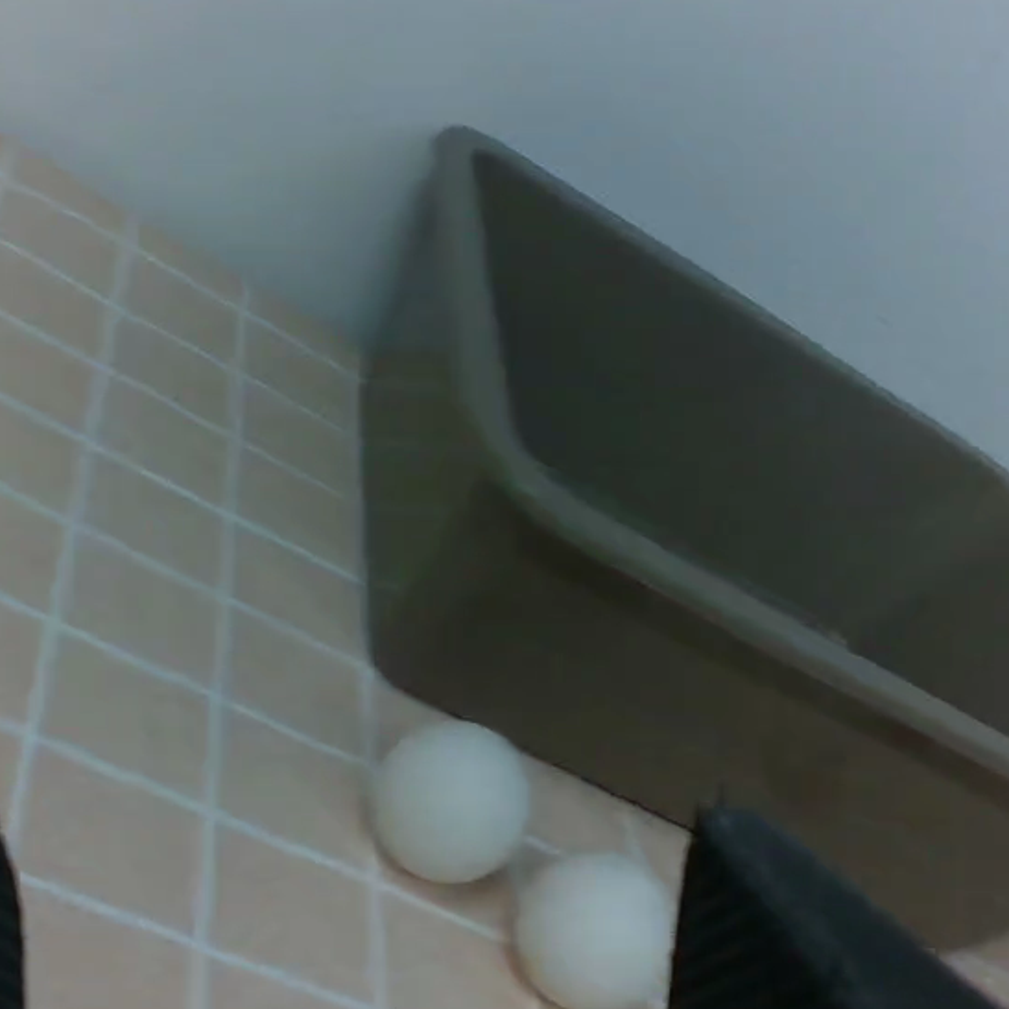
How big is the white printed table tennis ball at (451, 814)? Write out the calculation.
Actual size ≈ 3.9 cm
Endpoints: (451, 722), (451, 882)
Size in the image = 882 - 722 = 160 px
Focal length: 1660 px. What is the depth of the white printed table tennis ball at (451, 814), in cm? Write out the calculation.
Depth = focal length · actual size / size in the image = 1660 · 3.9 / 160 = 40.5 cm
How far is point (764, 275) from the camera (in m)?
0.62
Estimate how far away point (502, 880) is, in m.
0.44
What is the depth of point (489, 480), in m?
0.42
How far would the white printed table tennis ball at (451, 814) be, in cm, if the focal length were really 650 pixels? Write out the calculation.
Depth = focal length · actual size / size in the image = 650 · 3.9 / 160 = 15.8 cm
